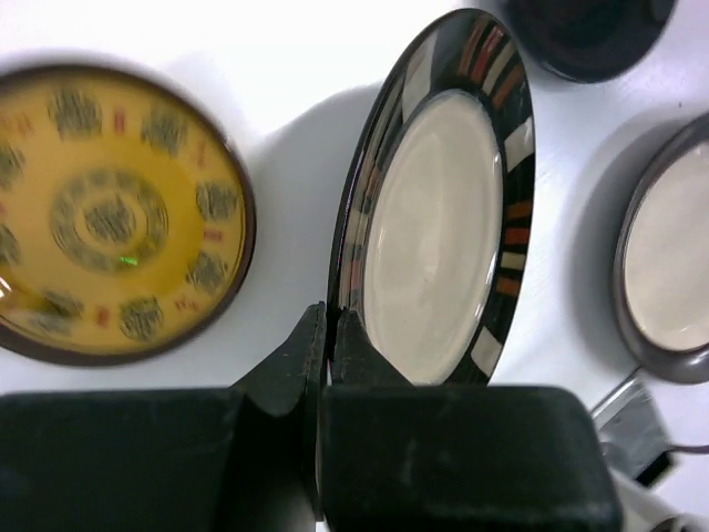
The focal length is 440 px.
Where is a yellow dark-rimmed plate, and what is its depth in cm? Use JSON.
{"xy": [129, 216], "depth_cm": 22.7}
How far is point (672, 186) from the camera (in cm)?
34.1
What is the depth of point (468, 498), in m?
0.029
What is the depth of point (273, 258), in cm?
25.9
